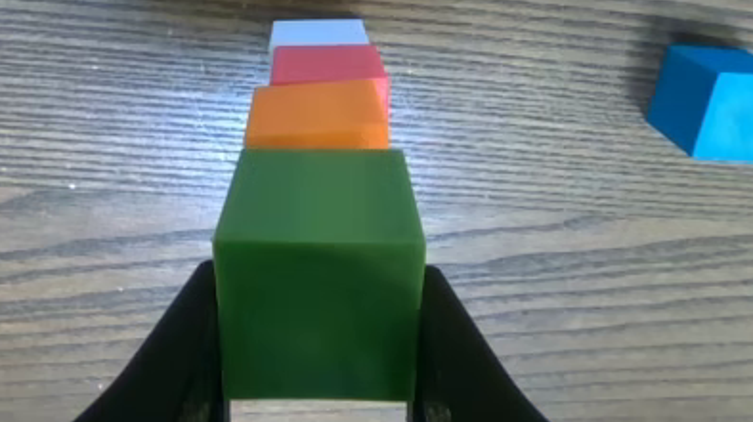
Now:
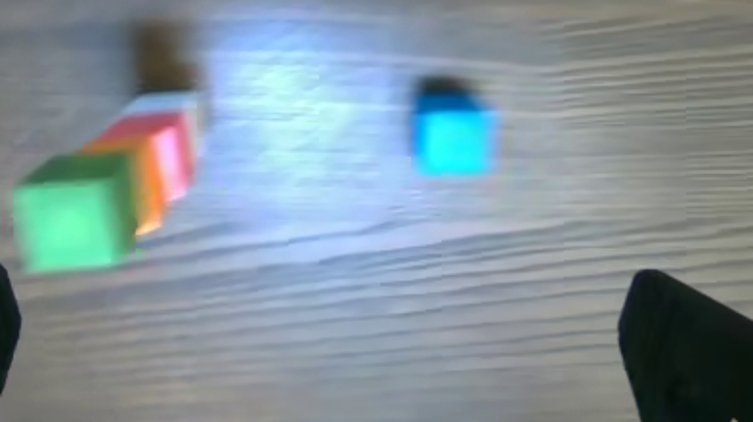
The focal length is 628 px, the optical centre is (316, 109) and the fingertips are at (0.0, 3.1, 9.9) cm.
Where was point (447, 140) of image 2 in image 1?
[738, 113]
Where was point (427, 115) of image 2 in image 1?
[715, 77]
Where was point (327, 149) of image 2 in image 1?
[527, 115]
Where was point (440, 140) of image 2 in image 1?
[728, 113]
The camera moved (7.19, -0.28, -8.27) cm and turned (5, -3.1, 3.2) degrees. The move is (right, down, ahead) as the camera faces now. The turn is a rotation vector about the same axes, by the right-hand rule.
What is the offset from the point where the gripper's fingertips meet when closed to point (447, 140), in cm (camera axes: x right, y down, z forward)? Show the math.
In image 1: (738, 113)
Lens distortion: small
Without the rotation = (738, 113) rotated by (-5, 3.1, -3.2) degrees = (792, 144)
Parallax in x = 792 - 447 = 345 px
Pixels from centre = 792 - 316 = 476 px
Depth = (focal length * move right - pixels from centre * move ahead) / parallax = (628 * 7.19 - 476 * (-8.27)) / 345 = (4515.32 - (-3936.52)) / 345 = 8451.84 / 345 = 24.5 cm
Right of the camera = (x - centre x) * depth / focal length = (447 - 316) * 24.5 / 628 = 5.1 cm
Down from the camera = (y - centre y) * depth / focal length = (140 - 109) * 24.5 / 628 = 1.2 cm
Offset = (right, down, depth) - fingertips = (5.1, 1.2, 24.5) - (0.0, 3.1, 9.9) = (5.1, -1.9, 14.6) cm
Would the fingertips close on that exact spot? no
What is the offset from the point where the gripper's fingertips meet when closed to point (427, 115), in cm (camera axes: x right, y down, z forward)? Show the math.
In image 1: (715, 77)
Lens distortion: small
Without the rotation = (715, 77) rotated by (-5, 3.1, -3.2) degrees = (762, 108)
Parallax in x = 762 - 427 = 335 px
Pixels from centre = 762 - 316 = 446 px
Depth = (focal length * move right - pixels from centre * move ahead) / parallax = (628 * 7.19 - 446 * (-8.27)) / 335 = (4515.32 - (-3688.42)) / 335 = 8203.74 / 335 = 24.5 cm
Right of the camera = (x - centre x) * depth / focal length = (427 - 316) * 24.5 / 628 = 4.3 cm
Down from the camera = (y - centre y) * depth / focal length = (115 - 109) * 24.5 / 628 = 0.2 cm
Offset = (right, down, depth) - fingertips = (4.3, 0.2, 24.5) - (0.0, 3.1, 9.9) = (4.3, -2.9, 14.6) cm
Would the fingertips close on that exact spot? no
